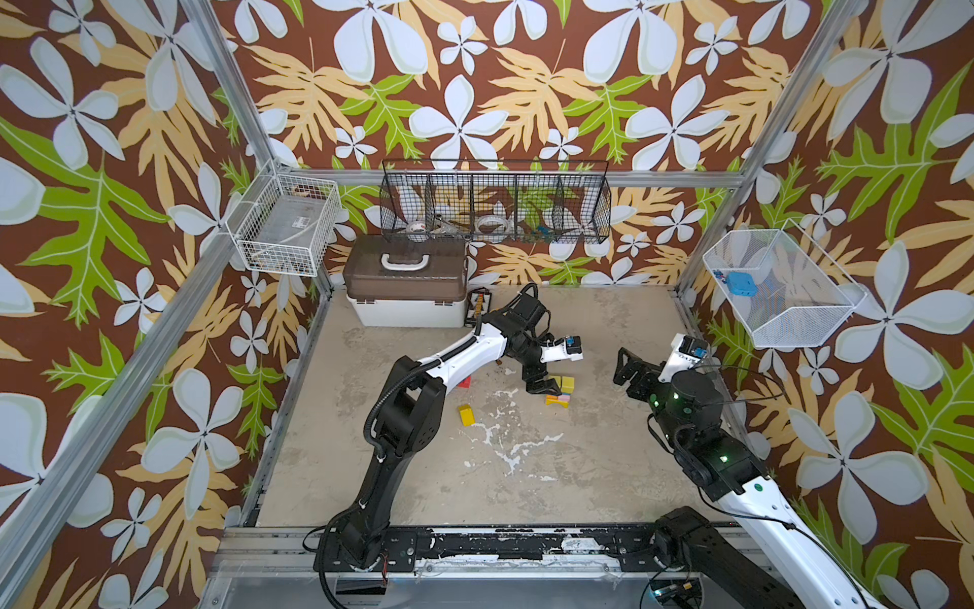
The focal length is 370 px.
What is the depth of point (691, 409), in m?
0.533
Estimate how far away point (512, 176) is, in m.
0.933
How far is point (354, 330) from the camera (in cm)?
111.6
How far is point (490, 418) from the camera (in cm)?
94.3
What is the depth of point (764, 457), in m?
0.907
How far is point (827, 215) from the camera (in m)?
0.729
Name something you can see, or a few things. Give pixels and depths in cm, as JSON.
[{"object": "yellow wooden block", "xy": [466, 412], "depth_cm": 93.2}, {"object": "aluminium corner frame post", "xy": [746, 174], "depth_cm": 93.5}, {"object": "black base rail", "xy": [632, 547], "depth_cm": 75.5}, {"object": "blue object in basket", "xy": [742, 283], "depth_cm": 87.2}]
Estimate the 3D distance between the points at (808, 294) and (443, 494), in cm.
88.5
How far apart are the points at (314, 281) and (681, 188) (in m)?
1.125
